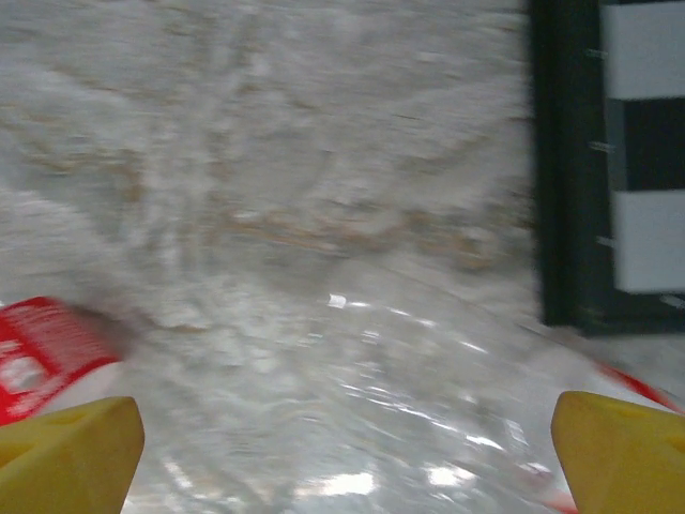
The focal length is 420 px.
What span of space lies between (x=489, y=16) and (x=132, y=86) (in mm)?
195

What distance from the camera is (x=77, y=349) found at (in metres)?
0.184

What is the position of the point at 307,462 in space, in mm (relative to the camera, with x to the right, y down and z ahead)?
(-19, 106, 216)

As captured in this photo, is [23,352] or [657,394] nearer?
[23,352]

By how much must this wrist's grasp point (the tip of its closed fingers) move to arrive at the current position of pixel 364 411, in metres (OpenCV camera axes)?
(0.010, 0.044, 0.122)

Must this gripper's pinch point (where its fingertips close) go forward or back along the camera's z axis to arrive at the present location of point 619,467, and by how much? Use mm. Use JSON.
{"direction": "back", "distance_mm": 20}

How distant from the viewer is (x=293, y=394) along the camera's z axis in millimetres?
217

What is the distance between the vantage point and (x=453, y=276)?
8.46 inches

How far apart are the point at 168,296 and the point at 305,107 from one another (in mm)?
123

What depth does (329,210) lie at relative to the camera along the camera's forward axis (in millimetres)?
219

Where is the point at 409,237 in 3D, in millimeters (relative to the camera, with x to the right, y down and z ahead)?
(34, -10, 216)

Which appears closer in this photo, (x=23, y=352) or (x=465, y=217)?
(x=23, y=352)

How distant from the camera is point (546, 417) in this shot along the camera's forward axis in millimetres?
211

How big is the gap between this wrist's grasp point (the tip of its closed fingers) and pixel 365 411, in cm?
13.0

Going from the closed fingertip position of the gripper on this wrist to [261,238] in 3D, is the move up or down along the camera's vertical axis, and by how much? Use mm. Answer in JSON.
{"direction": "up", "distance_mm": 46}

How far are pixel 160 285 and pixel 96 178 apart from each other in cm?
6.8

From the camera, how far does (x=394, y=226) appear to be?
21.7cm

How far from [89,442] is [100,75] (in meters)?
0.218

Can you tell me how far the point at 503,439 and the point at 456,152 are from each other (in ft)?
0.490

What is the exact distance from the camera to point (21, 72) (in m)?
0.228

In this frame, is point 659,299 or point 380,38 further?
point 380,38

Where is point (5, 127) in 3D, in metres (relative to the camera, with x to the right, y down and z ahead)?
(-0.186, -0.071, 0.227)

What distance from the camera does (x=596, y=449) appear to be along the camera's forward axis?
0.079 meters

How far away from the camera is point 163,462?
21.9 cm

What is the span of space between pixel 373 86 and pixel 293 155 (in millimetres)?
55
